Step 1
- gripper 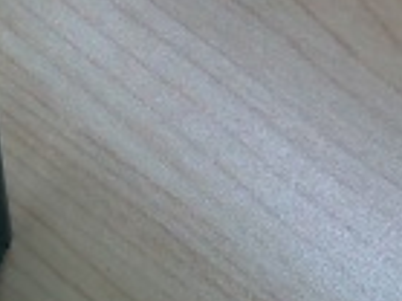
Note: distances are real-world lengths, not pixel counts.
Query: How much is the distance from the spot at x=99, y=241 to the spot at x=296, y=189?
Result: Approximately 3.1 centimeters
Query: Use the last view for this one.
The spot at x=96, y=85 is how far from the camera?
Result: Approximately 11.0 centimeters
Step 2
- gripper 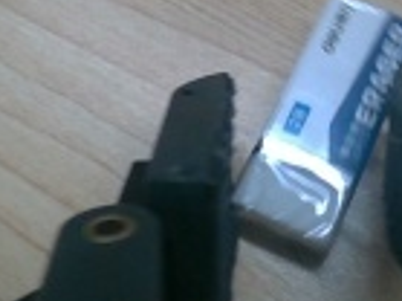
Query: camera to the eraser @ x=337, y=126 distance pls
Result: Approximately 10.4 centimeters
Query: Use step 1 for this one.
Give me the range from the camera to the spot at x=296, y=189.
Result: Approximately 10.0 centimeters
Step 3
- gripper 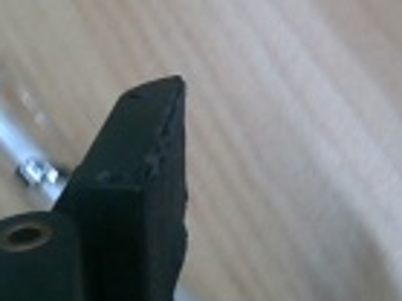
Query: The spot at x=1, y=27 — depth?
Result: Approximately 17.2 centimeters
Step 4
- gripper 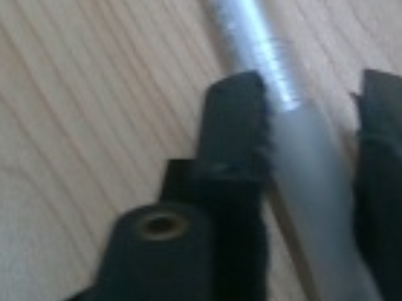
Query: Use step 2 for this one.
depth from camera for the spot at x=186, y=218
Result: Approximately 7.3 centimeters
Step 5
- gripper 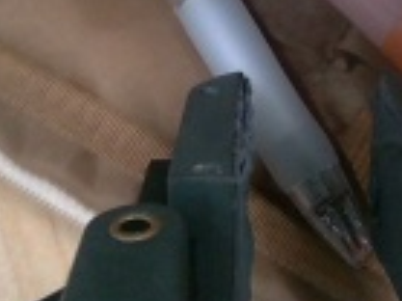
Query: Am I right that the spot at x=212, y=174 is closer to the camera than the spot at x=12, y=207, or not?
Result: Yes
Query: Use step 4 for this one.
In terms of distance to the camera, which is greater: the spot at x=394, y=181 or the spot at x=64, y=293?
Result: The spot at x=64, y=293
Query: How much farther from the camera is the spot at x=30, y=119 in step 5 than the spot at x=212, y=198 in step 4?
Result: 5.4 centimeters
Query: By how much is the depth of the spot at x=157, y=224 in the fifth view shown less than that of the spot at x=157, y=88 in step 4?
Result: 5.1 centimeters
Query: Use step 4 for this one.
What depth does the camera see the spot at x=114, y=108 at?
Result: Approximately 12.0 centimeters
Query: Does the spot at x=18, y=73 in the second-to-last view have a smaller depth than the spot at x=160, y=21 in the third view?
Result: Yes
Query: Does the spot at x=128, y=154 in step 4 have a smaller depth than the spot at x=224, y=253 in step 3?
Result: Yes
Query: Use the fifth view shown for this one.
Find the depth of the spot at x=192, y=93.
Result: Approximately 8.9 centimeters
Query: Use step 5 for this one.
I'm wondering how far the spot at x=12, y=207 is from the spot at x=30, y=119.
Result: Approximately 1.7 centimeters
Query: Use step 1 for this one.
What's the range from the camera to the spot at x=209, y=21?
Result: Approximately 11.3 centimeters
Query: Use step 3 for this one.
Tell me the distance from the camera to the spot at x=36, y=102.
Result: Approximately 16.3 centimeters
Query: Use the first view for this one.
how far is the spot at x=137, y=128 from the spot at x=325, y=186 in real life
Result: Approximately 3.2 centimeters
